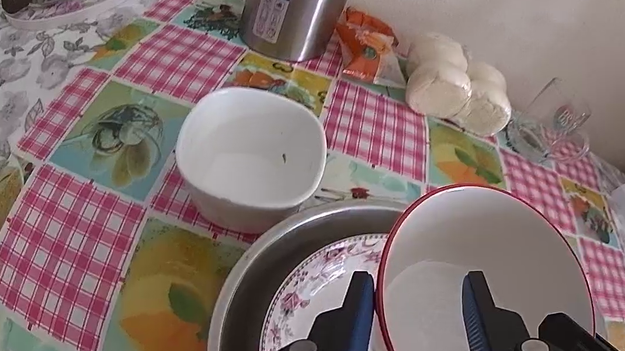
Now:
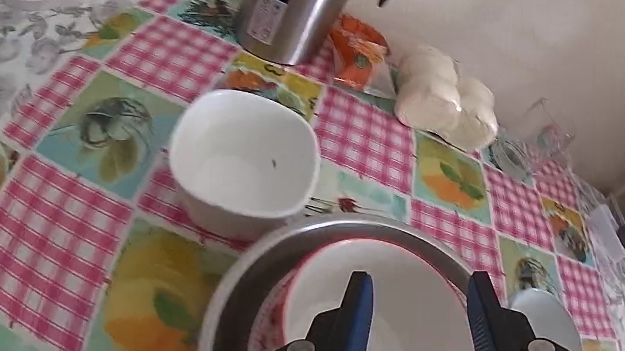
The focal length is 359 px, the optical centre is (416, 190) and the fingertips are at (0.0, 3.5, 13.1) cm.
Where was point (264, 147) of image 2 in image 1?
[272, 141]
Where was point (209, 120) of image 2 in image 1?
[215, 118]
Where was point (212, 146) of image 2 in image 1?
[219, 143]
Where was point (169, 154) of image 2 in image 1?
[176, 154]
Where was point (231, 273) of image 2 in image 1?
[238, 263]
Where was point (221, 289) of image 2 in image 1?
[228, 280]
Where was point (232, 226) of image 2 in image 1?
[243, 219]
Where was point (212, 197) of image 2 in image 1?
[222, 192]
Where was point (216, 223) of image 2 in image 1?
[228, 218]
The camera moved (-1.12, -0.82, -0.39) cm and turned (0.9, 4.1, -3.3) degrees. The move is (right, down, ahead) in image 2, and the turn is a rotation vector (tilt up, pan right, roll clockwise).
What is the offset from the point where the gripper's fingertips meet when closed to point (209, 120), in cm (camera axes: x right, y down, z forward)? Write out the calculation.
In image 1: (215, 118)
Lens distortion: too large to triangulate
Estimated depth ~ 24.5 cm
Right of the camera ~ -16.4 cm
Down from the camera ~ -5.5 cm
Offset = (right, down, depth) - fingertips = (-16.4, -5.5, 24.5) - (0.0, 3.5, 13.1) = (-16.4, -9.0, 11.4) cm
Between the fingers? no
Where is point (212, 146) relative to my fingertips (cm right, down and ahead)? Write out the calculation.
In image 1: (219, 143)
Lens distortion: too large to triangulate
Estimated depth ~ 26.7 cm
Right of the camera ~ -17.4 cm
Down from the camera ~ -3.7 cm
Offset = (right, down, depth) - fingertips = (-17.4, -3.7, 26.7) - (0.0, 3.5, 13.1) = (-17.4, -7.2, 13.6) cm
Between the fingers? no
